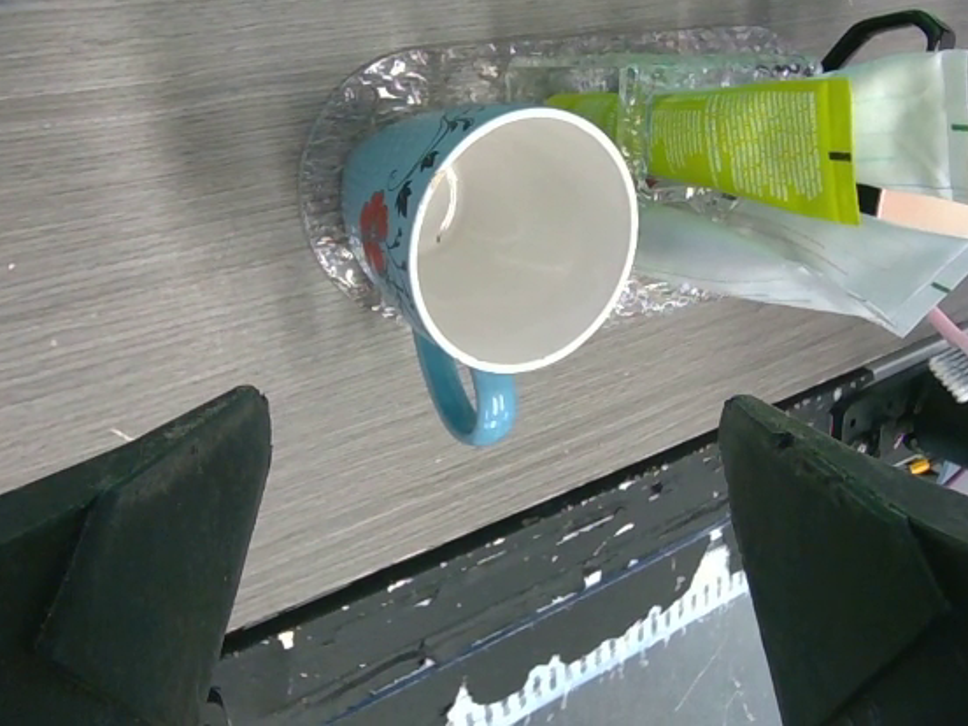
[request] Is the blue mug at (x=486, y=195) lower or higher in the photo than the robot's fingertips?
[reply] higher
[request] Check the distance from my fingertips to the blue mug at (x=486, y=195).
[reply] 17.0 cm
